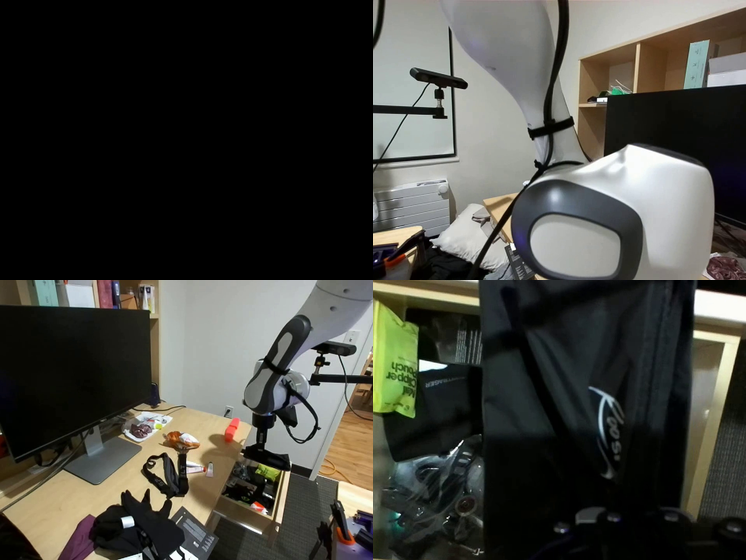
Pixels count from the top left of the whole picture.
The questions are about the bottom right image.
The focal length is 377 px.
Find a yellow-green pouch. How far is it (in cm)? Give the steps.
Pixel: (396, 365)
Edges: (387, 413), (394, 312)
Span in pixels = sqrt((394 - 387)**2 + (413 - 312)**2) = 101 px
Physical span ~ 9.3 cm
Distance from the camera = focal length * physical span / span in pixels = 377 * 9.3 / 101 = 34.7 cm
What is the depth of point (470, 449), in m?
0.408
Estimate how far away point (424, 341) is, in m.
0.397
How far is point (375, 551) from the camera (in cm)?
40.4
